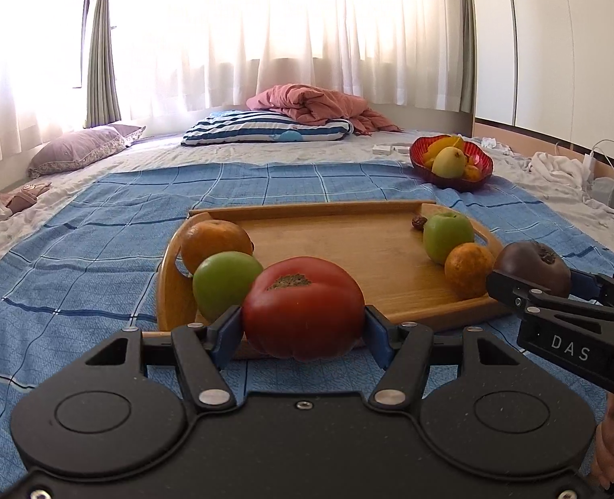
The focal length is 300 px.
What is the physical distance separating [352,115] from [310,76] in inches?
15.83

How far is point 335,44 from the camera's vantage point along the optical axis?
1.391 metres

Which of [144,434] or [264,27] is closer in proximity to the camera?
[144,434]

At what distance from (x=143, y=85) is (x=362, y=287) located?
1.728 metres

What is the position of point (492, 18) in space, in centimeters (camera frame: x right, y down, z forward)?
(101.9, -123.7, 101.2)

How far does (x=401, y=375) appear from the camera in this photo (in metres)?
0.070

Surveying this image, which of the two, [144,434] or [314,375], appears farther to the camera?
[314,375]

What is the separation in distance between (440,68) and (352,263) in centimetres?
180.3

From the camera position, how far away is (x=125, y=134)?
1.277 metres

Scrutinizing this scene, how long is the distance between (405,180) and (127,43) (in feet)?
5.527

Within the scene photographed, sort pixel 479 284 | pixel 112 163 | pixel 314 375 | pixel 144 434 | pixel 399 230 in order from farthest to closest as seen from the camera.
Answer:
pixel 112 163
pixel 399 230
pixel 479 284
pixel 314 375
pixel 144 434

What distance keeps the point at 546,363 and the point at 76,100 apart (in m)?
1.922

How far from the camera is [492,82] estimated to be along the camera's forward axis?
47.86 inches

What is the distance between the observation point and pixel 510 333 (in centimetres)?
21.1

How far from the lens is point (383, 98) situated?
5.081 ft

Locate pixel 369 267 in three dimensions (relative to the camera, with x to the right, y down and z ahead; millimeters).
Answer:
(64, 19, 304)

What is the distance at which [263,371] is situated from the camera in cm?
19.3

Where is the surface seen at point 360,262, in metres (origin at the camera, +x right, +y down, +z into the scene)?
(0.056, 0.014, 0.312)

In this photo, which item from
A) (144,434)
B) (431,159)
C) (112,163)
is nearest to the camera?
(144,434)

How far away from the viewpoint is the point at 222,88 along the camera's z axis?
1.439 m

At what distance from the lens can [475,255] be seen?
0.233 meters

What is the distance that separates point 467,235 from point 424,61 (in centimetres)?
171.6

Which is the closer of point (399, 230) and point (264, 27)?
point (399, 230)
